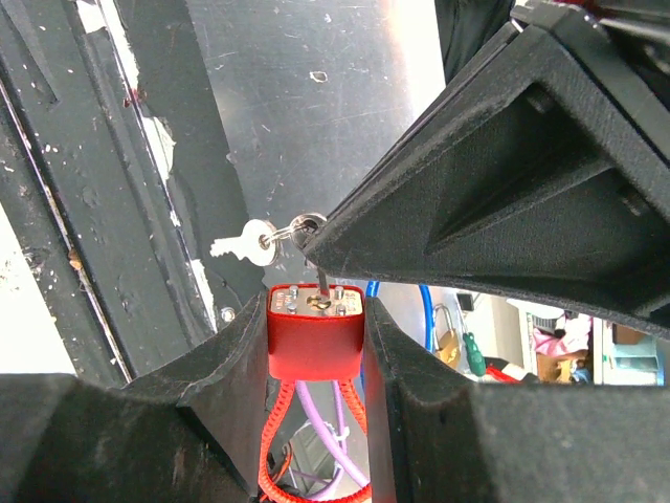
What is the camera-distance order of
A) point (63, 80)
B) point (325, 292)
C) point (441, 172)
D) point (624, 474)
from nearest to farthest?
point (624, 474)
point (441, 172)
point (325, 292)
point (63, 80)

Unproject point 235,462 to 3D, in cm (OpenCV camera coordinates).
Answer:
(-2.1, 4.2, 8.4)

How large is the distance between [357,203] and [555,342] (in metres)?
2.024

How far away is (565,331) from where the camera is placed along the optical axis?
1.801 metres

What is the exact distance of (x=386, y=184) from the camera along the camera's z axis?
0.096 meters

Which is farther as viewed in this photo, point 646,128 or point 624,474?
point 646,128

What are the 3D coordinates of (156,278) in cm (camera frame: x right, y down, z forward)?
(-11.9, 1.4, 26.7)

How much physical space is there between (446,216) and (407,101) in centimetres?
49.2

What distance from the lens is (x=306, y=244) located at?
12.2 centimetres

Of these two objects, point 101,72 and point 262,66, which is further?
point 262,66

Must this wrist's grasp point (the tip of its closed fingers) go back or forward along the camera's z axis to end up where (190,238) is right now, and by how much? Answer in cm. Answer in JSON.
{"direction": "forward", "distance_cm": 13.5}

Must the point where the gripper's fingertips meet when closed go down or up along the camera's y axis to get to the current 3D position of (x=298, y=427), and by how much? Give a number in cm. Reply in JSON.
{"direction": "down", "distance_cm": 13.6}

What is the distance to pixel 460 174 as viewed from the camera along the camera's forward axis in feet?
0.308

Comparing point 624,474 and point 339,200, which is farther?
point 339,200

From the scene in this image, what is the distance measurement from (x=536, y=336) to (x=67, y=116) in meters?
2.046

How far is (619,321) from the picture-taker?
0.095 meters

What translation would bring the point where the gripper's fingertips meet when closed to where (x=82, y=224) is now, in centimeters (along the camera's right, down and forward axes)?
(-14.0, -3.7, 8.4)

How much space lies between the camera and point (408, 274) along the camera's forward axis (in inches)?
4.49

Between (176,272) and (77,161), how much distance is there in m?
0.089

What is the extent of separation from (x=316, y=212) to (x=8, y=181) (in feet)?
0.784

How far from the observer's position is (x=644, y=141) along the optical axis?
0.068m

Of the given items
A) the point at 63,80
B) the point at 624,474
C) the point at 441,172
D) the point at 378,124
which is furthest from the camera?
the point at 378,124

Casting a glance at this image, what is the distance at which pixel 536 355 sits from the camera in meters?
1.929

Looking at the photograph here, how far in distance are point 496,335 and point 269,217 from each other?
207.9 centimetres

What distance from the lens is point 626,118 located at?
6.7 cm

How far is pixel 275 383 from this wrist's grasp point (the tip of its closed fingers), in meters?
0.220

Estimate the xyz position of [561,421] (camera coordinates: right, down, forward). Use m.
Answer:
(0.017, 0.013, 0.031)
